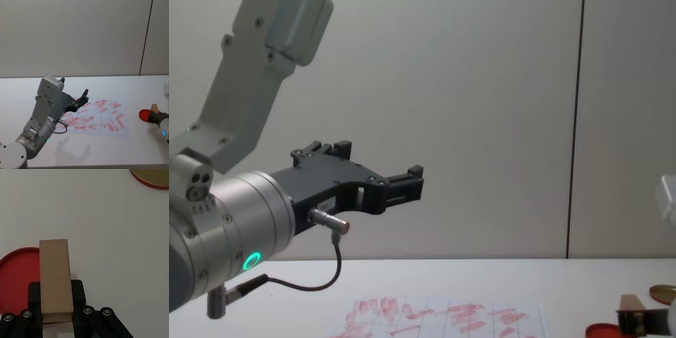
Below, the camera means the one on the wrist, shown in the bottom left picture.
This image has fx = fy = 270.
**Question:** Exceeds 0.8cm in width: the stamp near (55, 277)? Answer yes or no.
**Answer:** Yes

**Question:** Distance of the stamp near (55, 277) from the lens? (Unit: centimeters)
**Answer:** The stamp near (55, 277) sits about 16.4cm away.

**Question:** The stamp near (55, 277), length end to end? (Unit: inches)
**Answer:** It's 2.0in long.

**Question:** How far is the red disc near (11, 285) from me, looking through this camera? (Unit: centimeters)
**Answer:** It's 21.9cm away.

